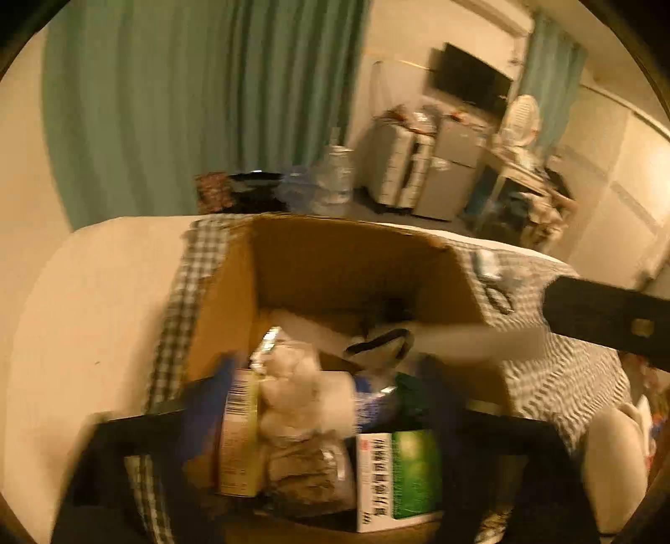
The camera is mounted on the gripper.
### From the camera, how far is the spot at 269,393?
18.6cm.

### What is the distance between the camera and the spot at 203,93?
103.0cm.

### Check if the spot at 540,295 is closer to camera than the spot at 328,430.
No.

